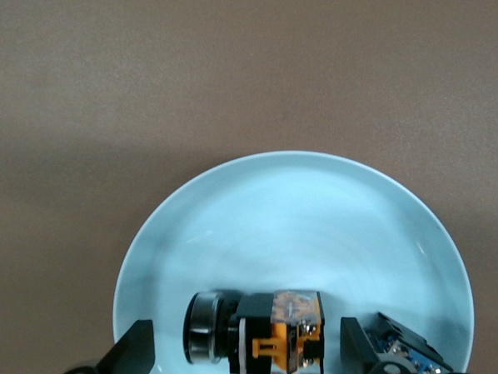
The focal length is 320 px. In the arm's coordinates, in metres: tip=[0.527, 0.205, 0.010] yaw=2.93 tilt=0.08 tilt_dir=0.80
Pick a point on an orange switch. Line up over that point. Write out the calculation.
Orange switch: pixel (259, 334)
Going straight down, the gripper lands at: (248, 325)
Gap right in the image ≈ 0.007 m
Gap up in the image ≈ 0.006 m (measured in the arm's xy plane; from this camera angle, the point appears below the landing spot)
Image right, in the arm's axes = (cos(yaw), sin(yaw)) = (cos(2.93), sin(2.93)) = (-0.978, 0.210)
Image up, in the arm's axes = (-sin(yaw), cos(yaw)) = (-0.210, -0.978)
Move = gap right × image right + gap up × image up = 0.007 × (-0.978, 0.210) + 0.006 × (-0.210, -0.978) = (-0.008, -0.004) m
Goal = tip + move = (0.527, 0.205) + (-0.008, -0.004) = (0.519, 0.201) m
Length of the move = √((-0.008)² + (-0.004)²) = 0.009 m
Lined up already (within 0.02 m)? 0.009 < 0.02, so yes
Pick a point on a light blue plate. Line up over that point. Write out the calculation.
Light blue plate: pixel (291, 216)
Going straight down, the gripper lands at: (248, 325)
Gap right in the image ≈ 0.022 m
Gap up in the image ≈ 0.053 m
Image right, in the arm's axes = (cos(yaw), sin(yaw)) = (cos(2.93), sin(2.93)) = (-0.978, 0.210)
Image up, in the arm's axes = (-sin(yaw), cos(yaw)) = (-0.210, -0.978)
Move = gap right × image right + gap up × image up = 0.022 × (-0.978, 0.210) + 0.053 × (-0.210, -0.978) = (-0.033, -0.047) m
Goal = tip + move = (0.527, 0.205) + (-0.033, -0.047) = (0.494, 0.158) m
Length of the move = √((-0.033)² + (-0.047)²) = 0.057 m
Lined up already (within 0.02 m)? 0.057 ≥ 0.02, so no
